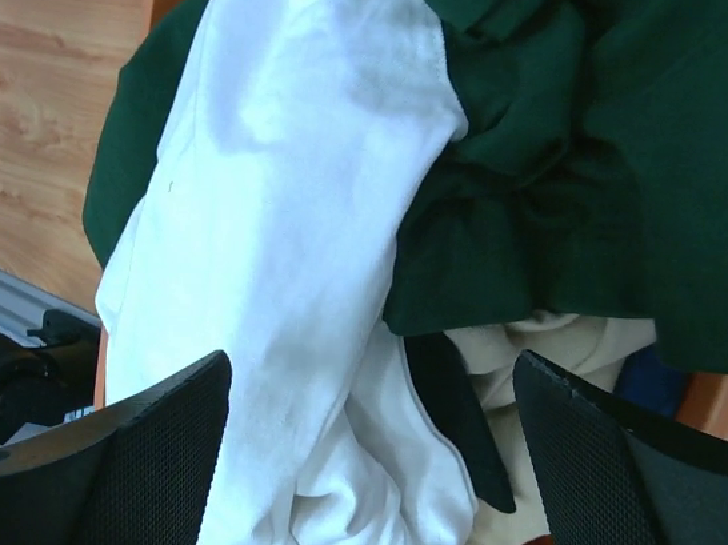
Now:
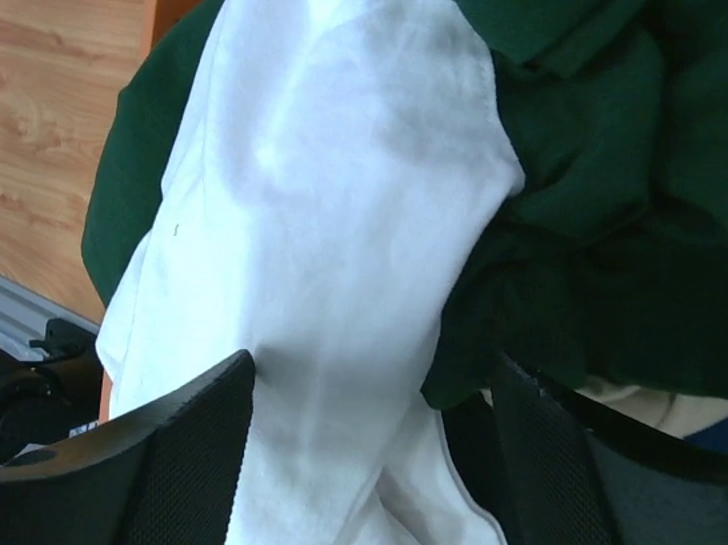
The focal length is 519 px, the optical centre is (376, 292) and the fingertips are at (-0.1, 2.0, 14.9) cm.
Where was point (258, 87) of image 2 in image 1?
[243, 57]
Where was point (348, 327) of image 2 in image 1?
[317, 255]
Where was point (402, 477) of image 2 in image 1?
[371, 408]
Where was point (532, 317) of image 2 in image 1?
[478, 249]
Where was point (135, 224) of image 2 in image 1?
[132, 188]
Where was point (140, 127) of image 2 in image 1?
[138, 100]
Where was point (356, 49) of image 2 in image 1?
[327, 21]
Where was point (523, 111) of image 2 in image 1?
[469, 72]
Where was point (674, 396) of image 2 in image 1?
[605, 321]
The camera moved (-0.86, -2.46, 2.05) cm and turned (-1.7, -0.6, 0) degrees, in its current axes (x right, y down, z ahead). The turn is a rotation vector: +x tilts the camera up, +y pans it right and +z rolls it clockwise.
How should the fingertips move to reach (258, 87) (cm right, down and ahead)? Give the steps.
Same point in image 1: (243, 57)
Lens distortion: small
Without the rotation = (243, 57) rotated by (1.7, 0.6, 0) degrees = (247, 39)
Shift in y = 39 − 87 = -48 px
Pixels from centre = 39 − 292 = -253 px
Depth = (focal length × move down − pixels from centre × move ahead) ÷ shift = (519 × (-2.46) − (-253) × 2.05) ÷ (-48) = (-1276.74 − (-518.65)) ÷ (-48) = -758.09 ÷ (-48) = 15.8 cm
Right of the camera = (x − centre x) × depth ÷ focal length = (258 − 376) × 15.8 ÷ 519 = -3.6 cm
Down from the camera = (y − centre y) × depth ÷ focal length = (87 − 292) × 15.8 ÷ 519 = -6.2 cm
Offset = (right, down, depth) − fingertips = (-3.6, -6.2, 15.8) − (-0.1, 2.0, 14.9) = (-3.5, -8.2, 0.9) cm
Between the fingers? no
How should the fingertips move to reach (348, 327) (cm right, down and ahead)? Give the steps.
Same point in image 1: (317, 255)
Lens distortion: small
Without the rotation = (317, 255) rotated by (1.7, 0.6, 0) degrees = (322, 240)
Shift in y = 240 − 327 = -87 px
Pixels from centre = 240 − 292 = -52 px
Depth = (focal length × move down − pixels from centre × move ahead) ÷ shift = (519 × (-2.46) − (-52) × 2.05) ÷ (-87) = (-1276.74 − (-106.6)) ÷ (-87) = -1170.14 ÷ (-87) = 13.4 cm
Right of the camera = (x − centre x) × depth ÷ focal length = (348 − 376) × 13.4 ÷ 519 = -0.7 cm
Down from the camera = (y − centre y) × depth ÷ focal length = (327 − 292) × 13.4 ÷ 519 = 0.9 cm
Offset = (right, down, depth) − fingertips = (-0.7, 0.9, 13.4) − (-0.1, 2.0, 14.9) = (-0.6, -1.1, -1.5) cm
Between the fingers? no
